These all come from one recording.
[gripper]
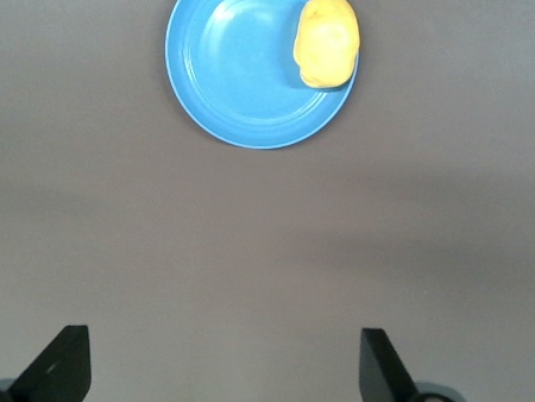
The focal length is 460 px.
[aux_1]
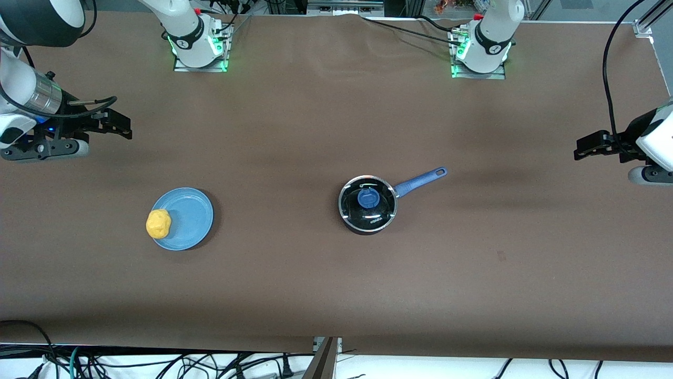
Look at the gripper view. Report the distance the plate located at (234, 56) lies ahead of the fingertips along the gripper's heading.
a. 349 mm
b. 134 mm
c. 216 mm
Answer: a
